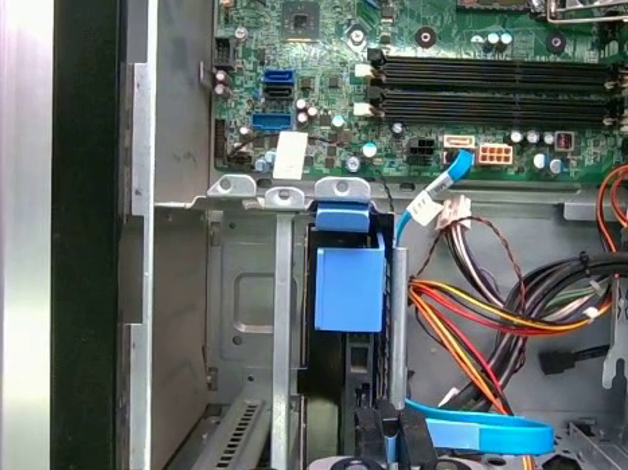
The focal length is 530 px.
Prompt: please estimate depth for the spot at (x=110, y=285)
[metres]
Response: 0.154 metres

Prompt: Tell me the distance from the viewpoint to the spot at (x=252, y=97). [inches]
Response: 12.1 inches

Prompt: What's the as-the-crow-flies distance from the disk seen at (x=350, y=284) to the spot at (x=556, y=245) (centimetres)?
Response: 19.6 centimetres

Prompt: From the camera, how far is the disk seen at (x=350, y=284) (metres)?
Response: 0.166 metres

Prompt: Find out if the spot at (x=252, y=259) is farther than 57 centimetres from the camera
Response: No

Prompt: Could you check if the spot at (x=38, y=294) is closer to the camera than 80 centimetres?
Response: Yes

